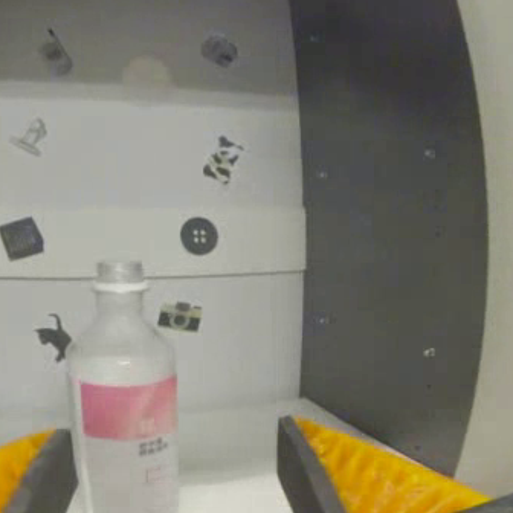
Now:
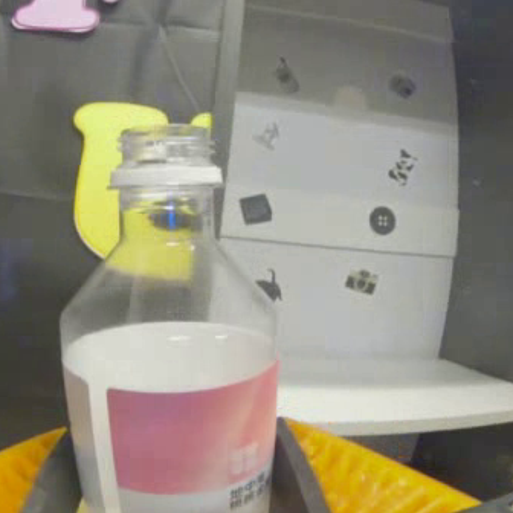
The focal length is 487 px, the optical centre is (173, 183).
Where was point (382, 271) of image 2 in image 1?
[206, 300]
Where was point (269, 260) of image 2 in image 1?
[50, 302]
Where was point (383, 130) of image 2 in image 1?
[194, 112]
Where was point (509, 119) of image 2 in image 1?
[363, 89]
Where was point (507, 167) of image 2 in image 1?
[365, 156]
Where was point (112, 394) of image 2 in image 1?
moved
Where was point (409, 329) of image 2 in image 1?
[252, 369]
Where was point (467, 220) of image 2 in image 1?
[315, 225]
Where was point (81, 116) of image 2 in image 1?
out of view
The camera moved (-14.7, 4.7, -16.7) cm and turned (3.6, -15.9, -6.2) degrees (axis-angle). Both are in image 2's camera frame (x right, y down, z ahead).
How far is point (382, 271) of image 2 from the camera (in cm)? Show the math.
In image 1: (206, 300)
Lens distortion: too large to triangulate
Depth by eye ~ 65.6 cm
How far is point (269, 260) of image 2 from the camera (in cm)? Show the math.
In image 1: (50, 302)
Lens distortion: too large to triangulate
Depth by eye ~ 66.6 cm
